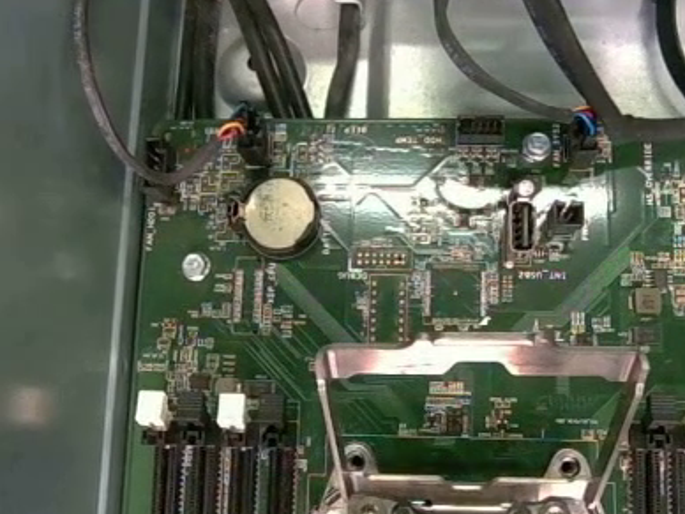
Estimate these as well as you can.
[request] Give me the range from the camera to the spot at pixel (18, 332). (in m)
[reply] Maybe 0.147 m.
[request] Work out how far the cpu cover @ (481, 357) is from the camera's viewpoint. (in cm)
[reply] I'd estimate 17.8 cm.
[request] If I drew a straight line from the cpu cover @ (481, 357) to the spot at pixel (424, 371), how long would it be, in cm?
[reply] Roughly 1.6 cm in a straight line.
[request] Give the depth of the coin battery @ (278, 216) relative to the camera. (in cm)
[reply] I'd say 19.4 cm.
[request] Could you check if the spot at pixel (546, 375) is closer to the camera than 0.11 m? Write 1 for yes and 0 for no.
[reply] 0
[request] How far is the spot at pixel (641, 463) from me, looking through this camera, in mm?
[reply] 169 mm, roughly.
